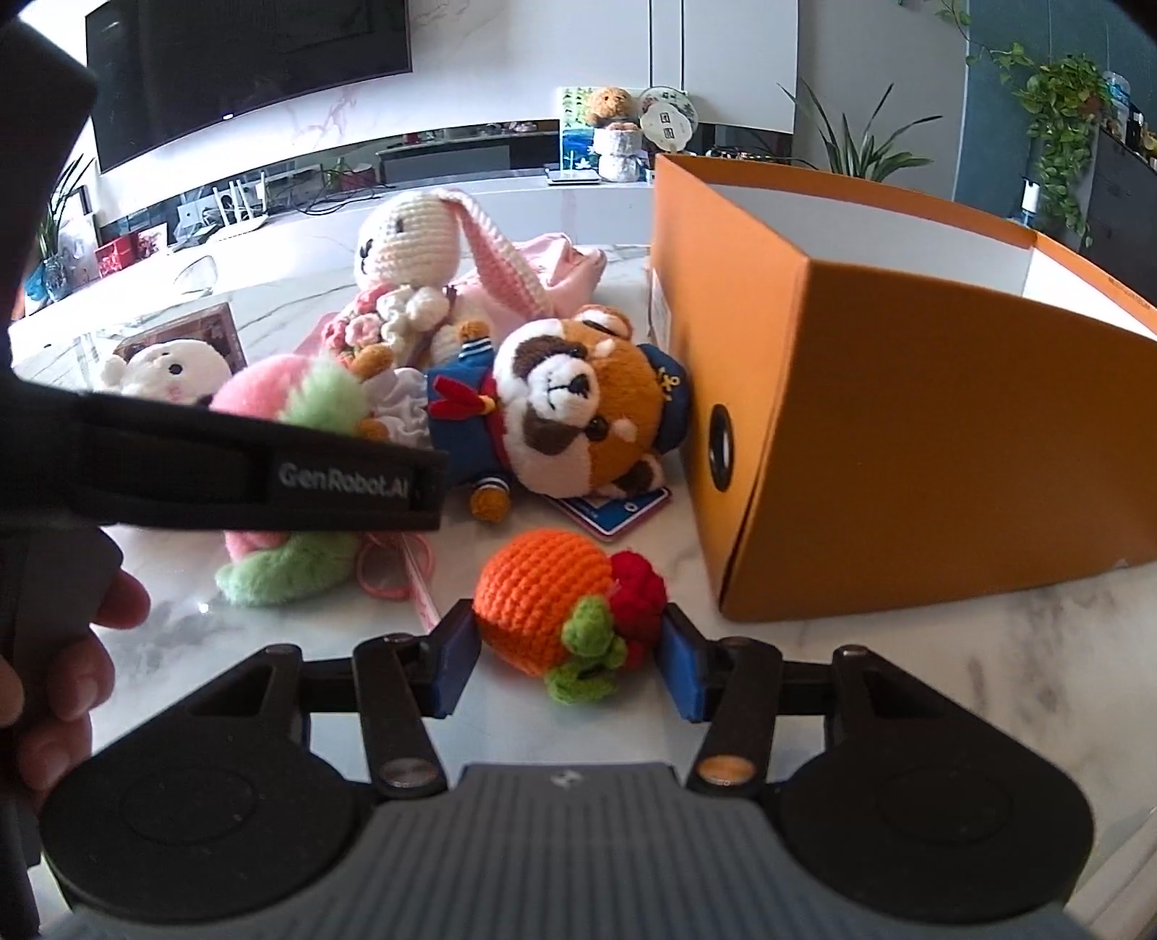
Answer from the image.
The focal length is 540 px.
Query: Looking at this photo, what's the depth of the orange box? A rough figure will do.
Result: about 0.11 m
Query: Report the longest visible dimension of the orange crochet fruit. A rough figure will do.
Result: about 0.04 m
Query: Along the viewing direction, how far away is the orange crochet fruit? A rough figure will do.
Result: about 0.12 m
